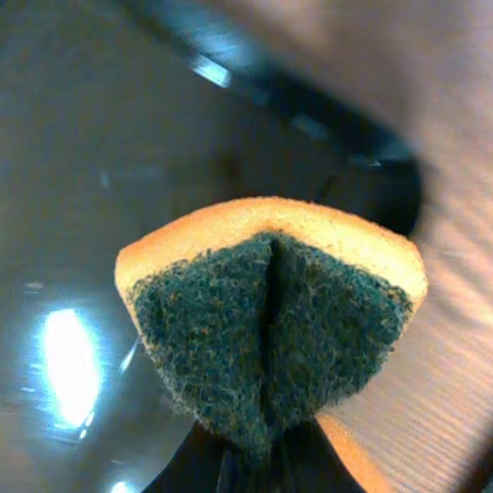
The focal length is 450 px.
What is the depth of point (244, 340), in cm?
6.8
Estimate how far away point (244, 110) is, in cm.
18.4
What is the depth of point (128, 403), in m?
0.197
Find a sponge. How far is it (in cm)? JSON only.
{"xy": [273, 288], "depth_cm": 7.0}
